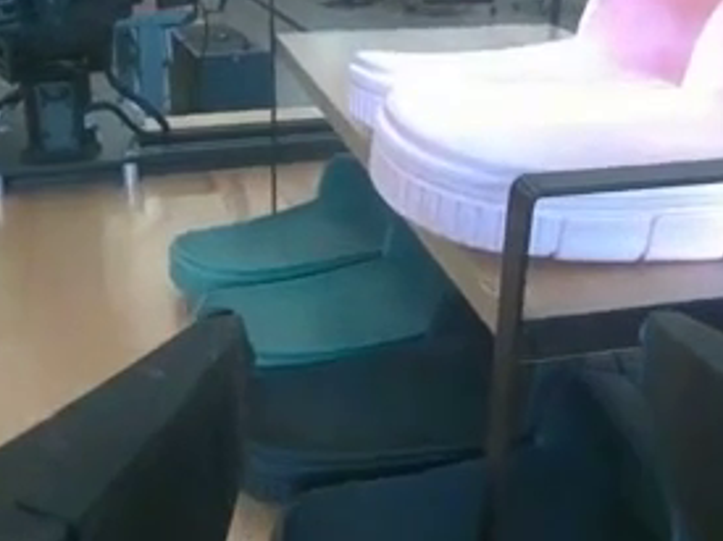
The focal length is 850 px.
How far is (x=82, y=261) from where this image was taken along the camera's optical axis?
0.577 m

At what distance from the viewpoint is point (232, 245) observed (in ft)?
1.722

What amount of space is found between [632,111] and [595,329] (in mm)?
99

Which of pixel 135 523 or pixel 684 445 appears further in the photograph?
pixel 684 445

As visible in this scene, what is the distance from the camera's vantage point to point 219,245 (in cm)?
52.4

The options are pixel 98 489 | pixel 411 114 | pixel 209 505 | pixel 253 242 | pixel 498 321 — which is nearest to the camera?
pixel 98 489

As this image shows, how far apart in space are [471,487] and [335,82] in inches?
8.18

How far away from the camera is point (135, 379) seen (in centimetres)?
8.5

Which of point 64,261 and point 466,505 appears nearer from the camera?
point 466,505

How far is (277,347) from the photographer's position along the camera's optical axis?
1.407ft

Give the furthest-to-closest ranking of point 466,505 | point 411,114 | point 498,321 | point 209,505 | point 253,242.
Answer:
1. point 253,242
2. point 466,505
3. point 411,114
4. point 498,321
5. point 209,505

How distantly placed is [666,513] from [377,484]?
0.108 metres

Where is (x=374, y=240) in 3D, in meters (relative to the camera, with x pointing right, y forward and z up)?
(0.008, 0.529, 0.019)

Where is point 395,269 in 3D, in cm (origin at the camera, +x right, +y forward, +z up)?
(2.0, 50.3, 0.1)

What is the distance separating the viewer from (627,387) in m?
0.332

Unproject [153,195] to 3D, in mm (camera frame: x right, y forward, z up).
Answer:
(-168, 690, 61)

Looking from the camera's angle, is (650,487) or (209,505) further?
(650,487)

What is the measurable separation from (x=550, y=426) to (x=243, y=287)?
0.204 metres

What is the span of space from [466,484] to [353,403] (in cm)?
7.2

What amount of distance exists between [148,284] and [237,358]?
467 millimetres

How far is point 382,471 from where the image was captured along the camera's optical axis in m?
0.350

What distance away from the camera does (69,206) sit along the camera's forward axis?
2.184ft

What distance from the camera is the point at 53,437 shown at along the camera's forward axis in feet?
0.238
